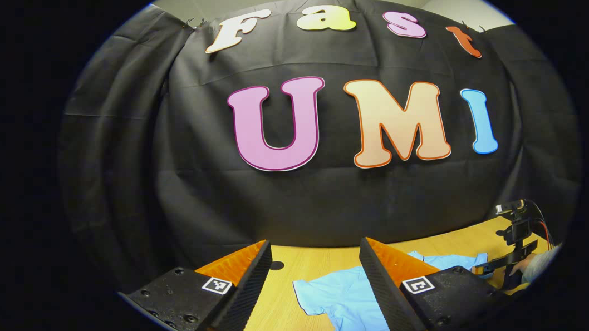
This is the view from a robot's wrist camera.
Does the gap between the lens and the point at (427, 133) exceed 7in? yes
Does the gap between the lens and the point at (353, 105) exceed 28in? no
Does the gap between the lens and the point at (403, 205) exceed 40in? no
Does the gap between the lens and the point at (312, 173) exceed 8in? yes
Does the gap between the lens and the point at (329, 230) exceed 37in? no
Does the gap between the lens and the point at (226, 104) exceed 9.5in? yes
